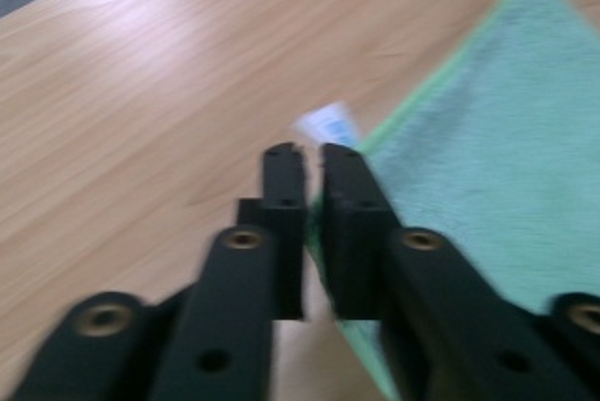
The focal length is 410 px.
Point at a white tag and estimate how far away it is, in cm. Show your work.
Position in the image: (330, 128)
Opposite edges: (311, 137), (351, 121)
Span in pixels = √((351 − 311)² + (137 − 121)²) = 43 px
Actual span ≈ 2.5 cm
Distance = focal length × actual span ÷ span in pixels = 410 × 2.5 ÷ 43 = 23.8 cm
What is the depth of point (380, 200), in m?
0.085
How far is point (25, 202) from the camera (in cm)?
21.5
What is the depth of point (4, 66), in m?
0.263
